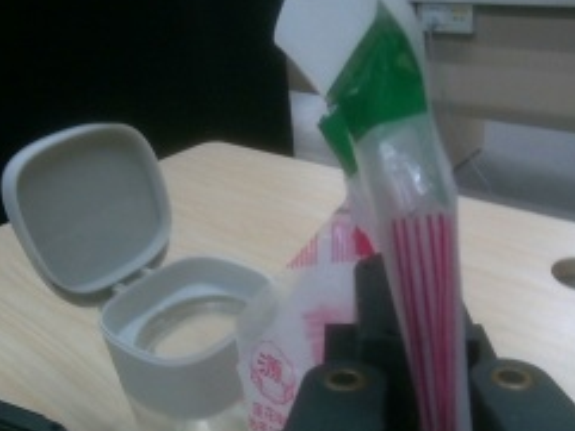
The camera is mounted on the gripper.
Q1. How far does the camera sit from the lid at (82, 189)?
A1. 243 millimetres

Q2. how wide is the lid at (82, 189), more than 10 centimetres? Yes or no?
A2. No

